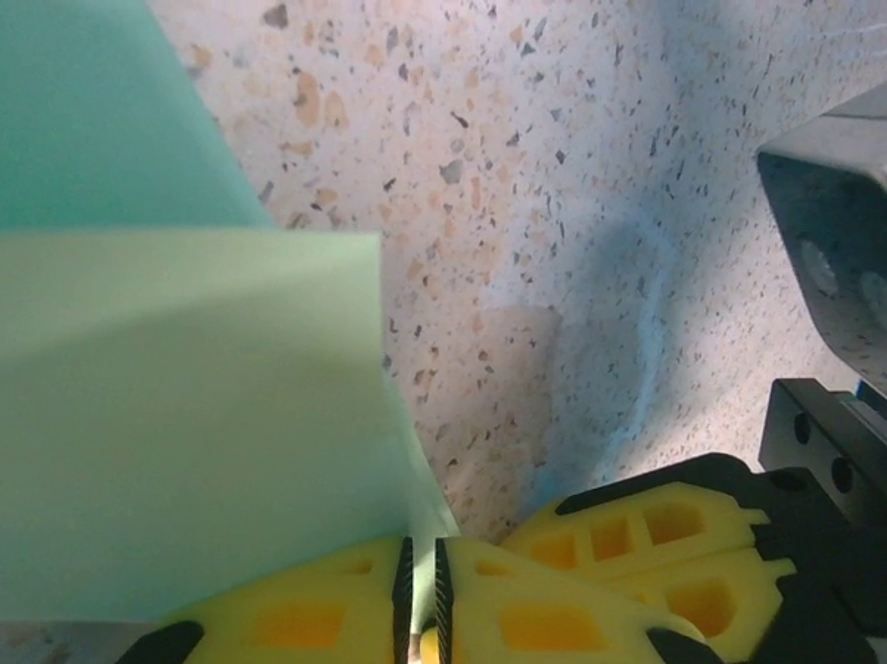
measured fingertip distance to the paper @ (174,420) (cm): 5
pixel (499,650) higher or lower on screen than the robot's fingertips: lower
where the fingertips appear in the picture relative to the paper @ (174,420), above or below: below
